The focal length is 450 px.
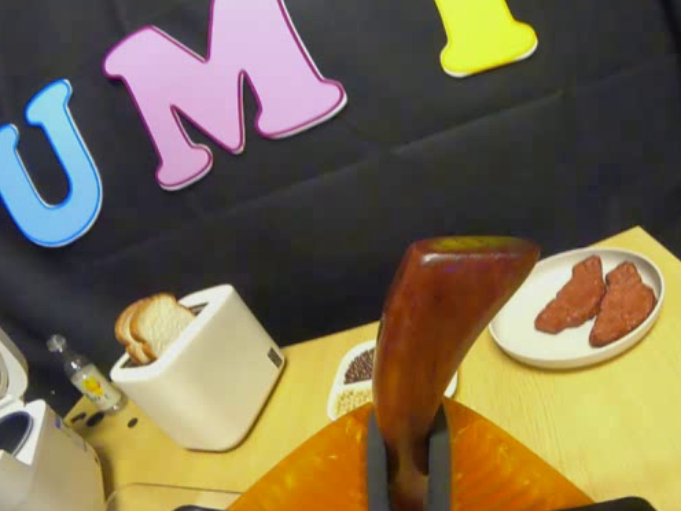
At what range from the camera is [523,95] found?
582 mm

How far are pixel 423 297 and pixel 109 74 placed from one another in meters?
0.769

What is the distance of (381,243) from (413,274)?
615 mm

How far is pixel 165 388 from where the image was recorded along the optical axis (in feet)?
1.495

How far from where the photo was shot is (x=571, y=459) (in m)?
0.280

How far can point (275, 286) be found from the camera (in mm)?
762

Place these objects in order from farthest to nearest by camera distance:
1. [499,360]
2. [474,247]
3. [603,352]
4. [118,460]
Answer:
[118,460] → [499,360] → [603,352] → [474,247]

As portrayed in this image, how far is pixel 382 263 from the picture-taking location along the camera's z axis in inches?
28.37

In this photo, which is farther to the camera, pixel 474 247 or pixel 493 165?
pixel 493 165

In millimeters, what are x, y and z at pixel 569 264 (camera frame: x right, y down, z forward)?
(279, 18, 492)

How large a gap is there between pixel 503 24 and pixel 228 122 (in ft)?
1.501

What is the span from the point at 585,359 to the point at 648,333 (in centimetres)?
7.6

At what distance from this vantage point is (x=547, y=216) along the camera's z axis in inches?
25.96

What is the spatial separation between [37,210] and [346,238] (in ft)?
2.119

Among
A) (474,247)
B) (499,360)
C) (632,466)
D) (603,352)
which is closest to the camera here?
(474,247)

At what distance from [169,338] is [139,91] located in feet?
1.501

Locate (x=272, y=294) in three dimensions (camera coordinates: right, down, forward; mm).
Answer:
(-120, 79, 770)

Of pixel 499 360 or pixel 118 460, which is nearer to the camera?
pixel 499 360

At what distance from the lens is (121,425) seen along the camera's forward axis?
26.25 inches

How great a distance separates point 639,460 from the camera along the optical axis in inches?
9.42

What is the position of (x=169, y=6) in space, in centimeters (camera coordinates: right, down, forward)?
(-29.9, -44.2, 57.2)

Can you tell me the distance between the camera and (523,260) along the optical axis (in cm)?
8.9

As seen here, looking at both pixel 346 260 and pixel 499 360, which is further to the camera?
pixel 346 260
